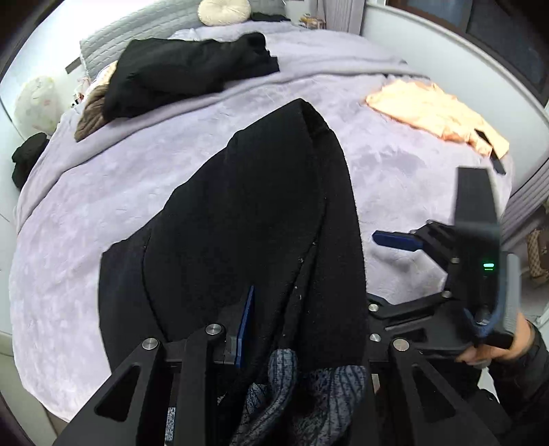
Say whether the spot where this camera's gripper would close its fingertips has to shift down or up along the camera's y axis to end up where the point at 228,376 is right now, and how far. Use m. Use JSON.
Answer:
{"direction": "down", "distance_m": 0.019}

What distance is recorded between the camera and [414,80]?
0.47 metres

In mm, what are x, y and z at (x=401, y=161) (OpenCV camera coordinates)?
(214, -124, 298)

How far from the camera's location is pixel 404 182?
282mm

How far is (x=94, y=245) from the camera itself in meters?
0.24

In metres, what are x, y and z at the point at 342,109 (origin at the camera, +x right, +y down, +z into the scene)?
(0.144, -0.264, 0.375)

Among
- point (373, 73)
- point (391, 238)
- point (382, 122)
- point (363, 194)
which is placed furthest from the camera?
point (373, 73)

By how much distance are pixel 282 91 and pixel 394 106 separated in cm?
26.2

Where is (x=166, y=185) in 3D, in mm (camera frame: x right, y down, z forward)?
(-168, -77, 292)

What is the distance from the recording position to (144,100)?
344mm

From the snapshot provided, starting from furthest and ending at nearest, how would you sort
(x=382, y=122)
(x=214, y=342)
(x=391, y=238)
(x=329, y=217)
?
(x=382, y=122) > (x=391, y=238) > (x=329, y=217) > (x=214, y=342)

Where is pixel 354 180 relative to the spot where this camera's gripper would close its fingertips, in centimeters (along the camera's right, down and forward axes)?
(11.7, -11.4, 15.7)

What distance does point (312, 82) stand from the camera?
41.8 cm

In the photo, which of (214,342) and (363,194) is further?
(363,194)

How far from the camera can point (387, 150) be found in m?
0.31

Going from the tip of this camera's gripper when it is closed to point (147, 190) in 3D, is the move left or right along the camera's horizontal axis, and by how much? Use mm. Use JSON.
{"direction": "left", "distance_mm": 202}

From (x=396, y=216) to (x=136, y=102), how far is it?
0.56 m

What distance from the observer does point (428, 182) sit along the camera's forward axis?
0.924 ft

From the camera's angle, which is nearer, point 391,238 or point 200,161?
point 391,238

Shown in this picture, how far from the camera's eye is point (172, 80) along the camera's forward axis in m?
0.34

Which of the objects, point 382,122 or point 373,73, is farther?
point 373,73

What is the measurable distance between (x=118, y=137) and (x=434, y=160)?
2.235ft

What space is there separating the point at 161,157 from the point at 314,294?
1.186 ft

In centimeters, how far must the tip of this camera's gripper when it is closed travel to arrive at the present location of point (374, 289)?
14.8

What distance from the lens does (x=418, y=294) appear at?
212 mm

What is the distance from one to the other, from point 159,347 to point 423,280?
0.926 feet

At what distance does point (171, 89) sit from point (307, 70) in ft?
1.15
